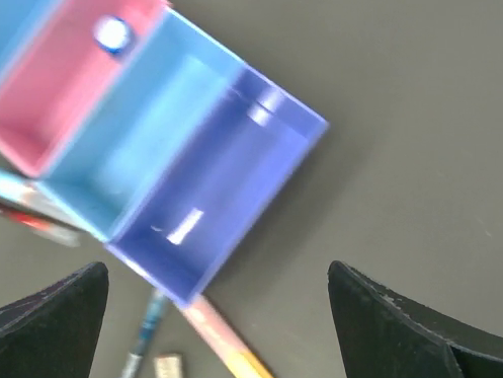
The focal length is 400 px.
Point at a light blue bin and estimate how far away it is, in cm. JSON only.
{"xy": [181, 73], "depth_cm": 36.2}
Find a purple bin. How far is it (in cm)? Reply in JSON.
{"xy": [240, 158], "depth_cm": 35.3}
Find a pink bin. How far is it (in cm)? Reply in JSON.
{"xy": [30, 116], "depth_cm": 35.8}
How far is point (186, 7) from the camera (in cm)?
36.7
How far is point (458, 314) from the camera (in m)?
0.329
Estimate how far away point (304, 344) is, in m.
0.344
